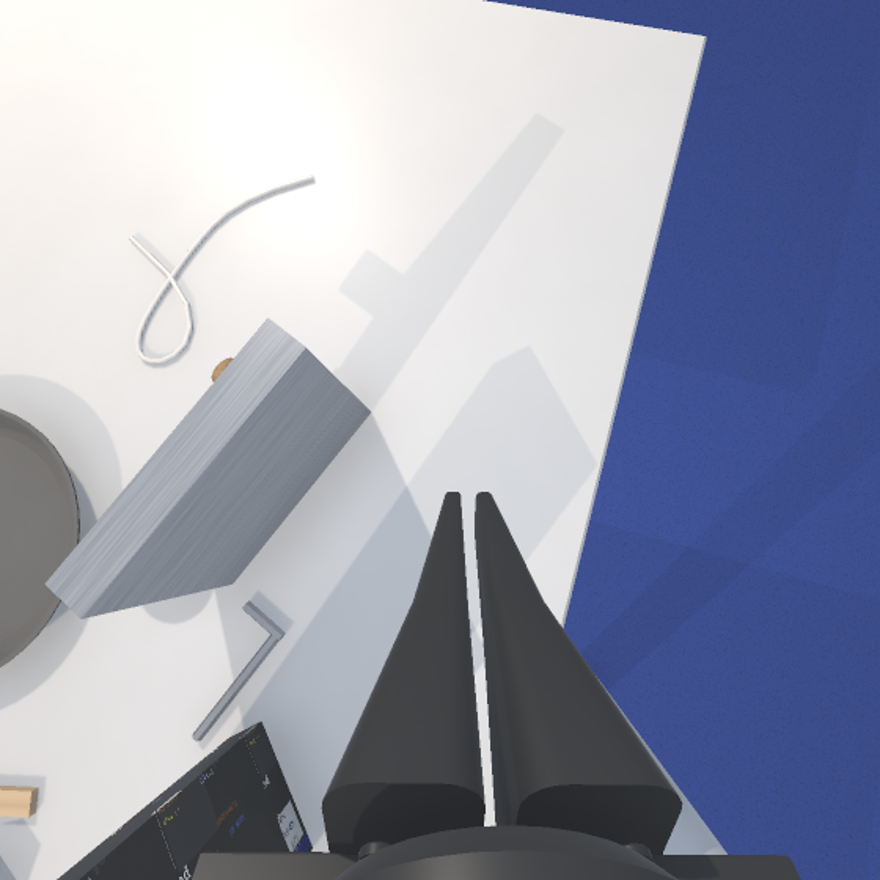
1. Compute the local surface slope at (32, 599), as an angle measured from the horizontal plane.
1 deg
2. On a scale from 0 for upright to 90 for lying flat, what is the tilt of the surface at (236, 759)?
0 deg
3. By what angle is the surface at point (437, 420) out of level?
0 deg
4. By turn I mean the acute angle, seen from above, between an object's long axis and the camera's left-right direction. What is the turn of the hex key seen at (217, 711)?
52 deg
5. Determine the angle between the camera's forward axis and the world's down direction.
10 deg
